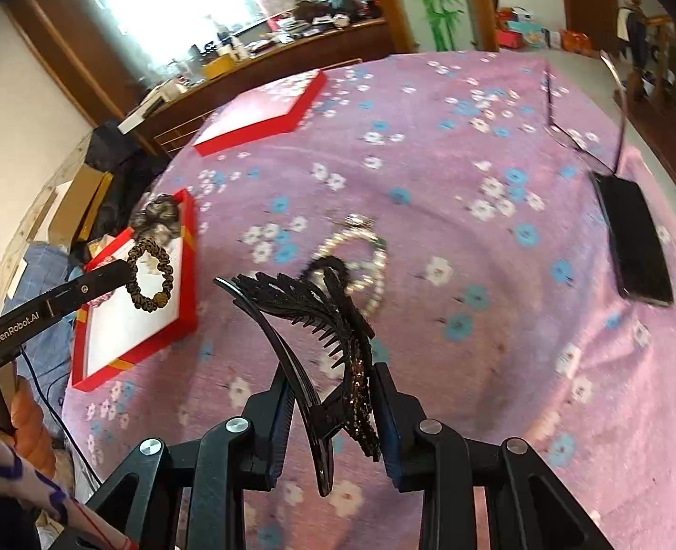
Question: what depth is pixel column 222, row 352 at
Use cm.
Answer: Approximately 25.8 centimetres.

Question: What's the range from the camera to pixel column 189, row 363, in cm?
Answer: It's about 26.4 centimetres away.

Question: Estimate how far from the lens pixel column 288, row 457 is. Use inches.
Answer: Approximately 7.3 inches.

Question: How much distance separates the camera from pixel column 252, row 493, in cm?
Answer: Somewhere near 17.4 centimetres.

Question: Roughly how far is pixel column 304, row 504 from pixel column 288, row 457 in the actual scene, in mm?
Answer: They're about 40 millimetres apart.

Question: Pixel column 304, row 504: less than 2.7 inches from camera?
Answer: no

